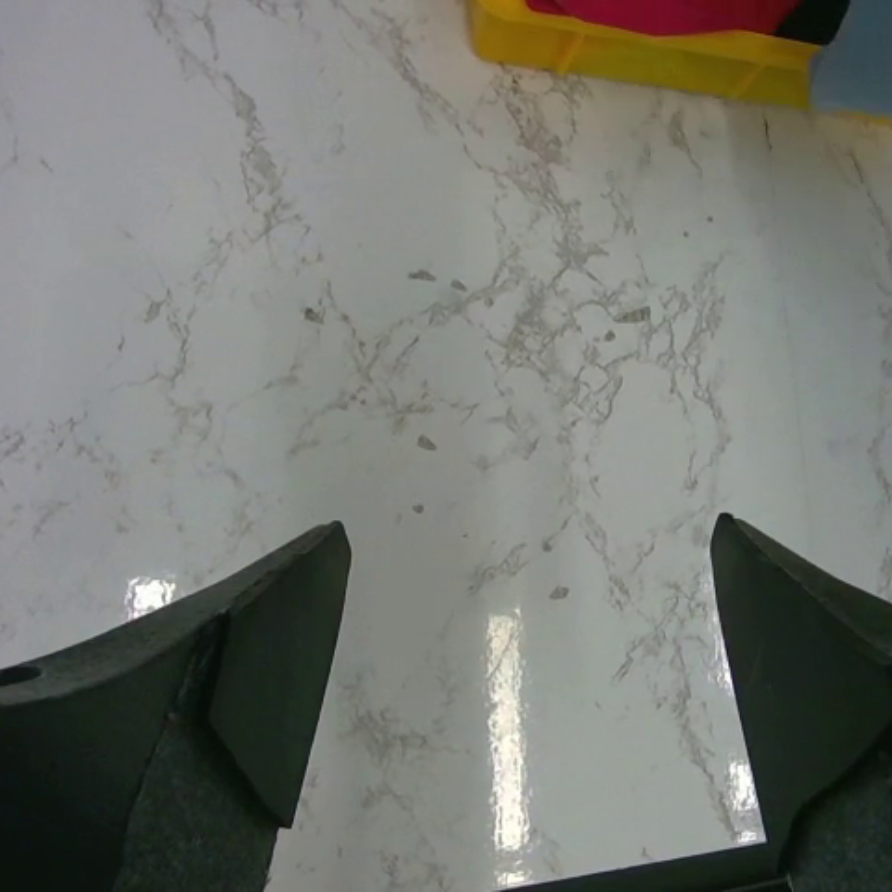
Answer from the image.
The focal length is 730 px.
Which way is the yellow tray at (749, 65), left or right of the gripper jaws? Right.
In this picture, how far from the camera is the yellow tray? About 0.444 meters.
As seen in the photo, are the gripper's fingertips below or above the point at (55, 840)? Above.
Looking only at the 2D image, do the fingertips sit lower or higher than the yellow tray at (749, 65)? Lower.
